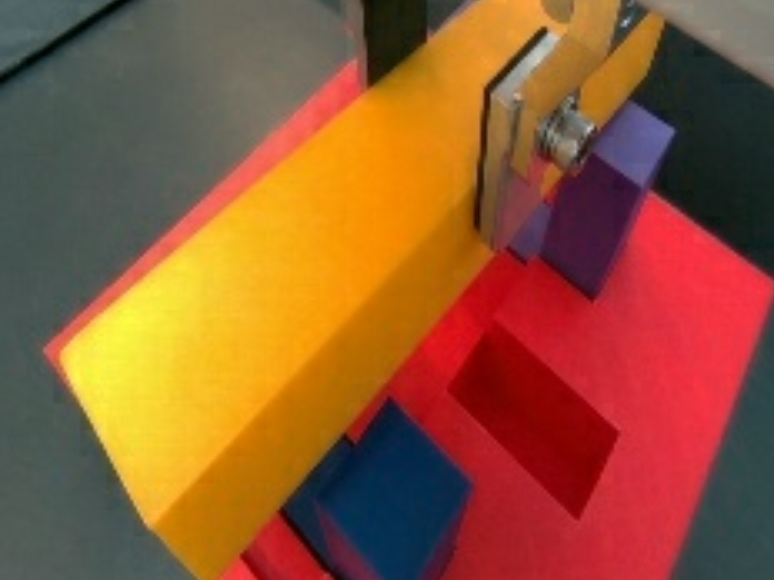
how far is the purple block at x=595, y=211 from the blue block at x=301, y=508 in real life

144 mm

